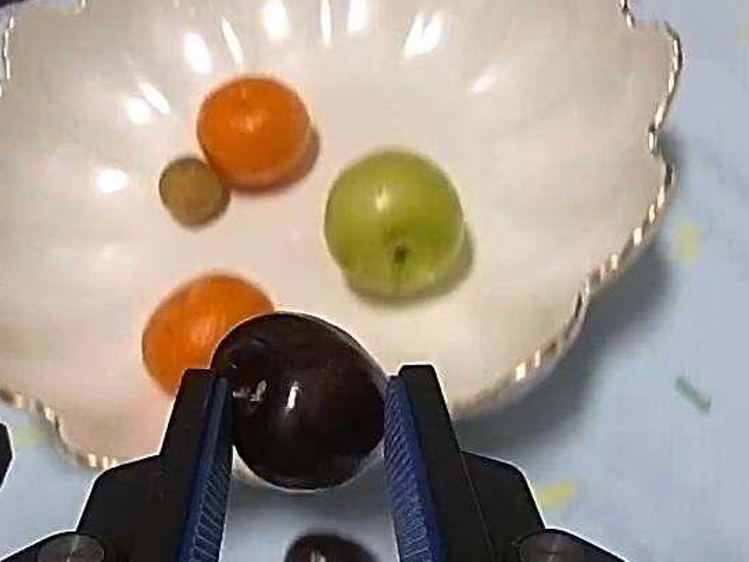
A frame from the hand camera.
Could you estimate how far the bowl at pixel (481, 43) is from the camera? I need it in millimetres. 357 mm
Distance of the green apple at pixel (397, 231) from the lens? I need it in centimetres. 27.9 cm
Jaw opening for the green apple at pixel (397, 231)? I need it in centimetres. 4.7 cm
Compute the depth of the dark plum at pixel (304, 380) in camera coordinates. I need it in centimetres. 11.7 cm
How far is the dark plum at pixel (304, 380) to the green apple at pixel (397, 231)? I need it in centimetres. 16.5 cm
